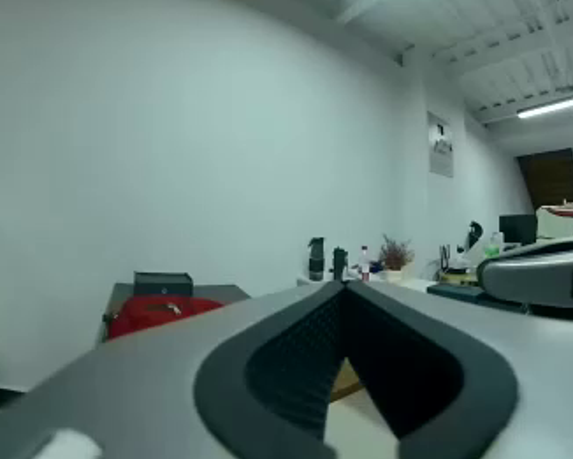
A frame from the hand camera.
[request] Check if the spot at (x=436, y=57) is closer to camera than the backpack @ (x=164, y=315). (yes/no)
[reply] no
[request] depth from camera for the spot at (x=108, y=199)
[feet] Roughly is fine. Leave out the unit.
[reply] 4
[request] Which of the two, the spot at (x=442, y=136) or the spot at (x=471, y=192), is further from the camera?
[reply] spot at (x=471, y=192)
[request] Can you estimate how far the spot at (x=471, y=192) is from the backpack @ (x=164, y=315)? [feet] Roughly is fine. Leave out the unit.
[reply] 12
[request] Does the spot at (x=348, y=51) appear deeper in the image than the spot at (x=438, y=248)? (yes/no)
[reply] no
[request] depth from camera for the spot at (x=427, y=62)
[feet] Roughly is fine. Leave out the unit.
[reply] 7
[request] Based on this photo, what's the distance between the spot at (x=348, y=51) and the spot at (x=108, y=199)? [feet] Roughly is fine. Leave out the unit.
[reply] 6
